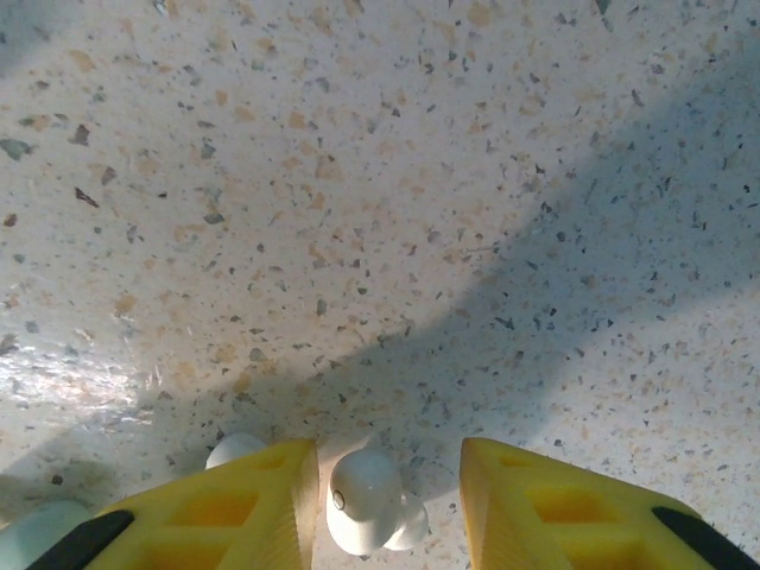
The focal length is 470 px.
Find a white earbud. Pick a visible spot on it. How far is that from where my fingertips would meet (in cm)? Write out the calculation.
Where the fingertips would meet: pixel (388, 462), depth ~ 9.3 cm
White earbud: pixel (371, 513), depth ~ 8.7 cm
Ahead = object depth - fingertip depth = 8.7 - 9.3 = -0.6 cm
Right of the fingertips ~ -0.3 cm
Down from the fingertips ~ 0.8 cm
Distance = sqrt(ahead**2 + right**2 + down**2) = sqrt((-0.6)**2 + (-0.3)**2 + 0.8**2) = 1.0 cm
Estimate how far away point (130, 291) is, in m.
0.084
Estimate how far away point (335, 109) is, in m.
0.085
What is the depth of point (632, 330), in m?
0.115
